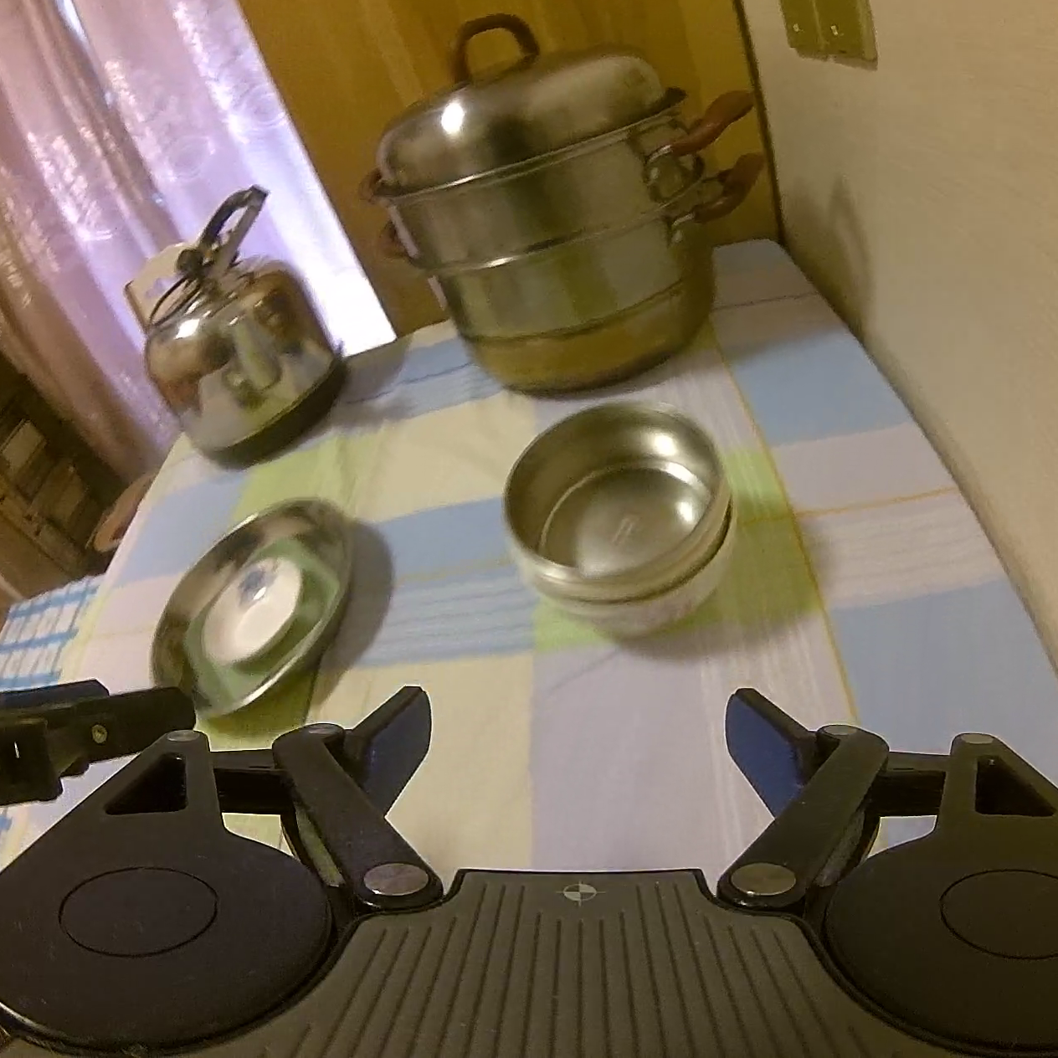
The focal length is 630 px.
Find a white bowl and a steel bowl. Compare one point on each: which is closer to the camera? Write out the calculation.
White bowl: at (648, 611), depth ≈ 30.4 cm
Steel bowl: at (618, 506), depth ≈ 36.5 cm
Comparison: 30.4 < 36.5
Closer to the camera: white bowl
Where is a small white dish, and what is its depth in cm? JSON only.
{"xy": [254, 611], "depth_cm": 47.0}
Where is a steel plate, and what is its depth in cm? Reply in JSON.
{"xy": [187, 632], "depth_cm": 46.8}
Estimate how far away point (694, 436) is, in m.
0.326
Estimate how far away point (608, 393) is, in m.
0.534
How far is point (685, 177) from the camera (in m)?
0.431
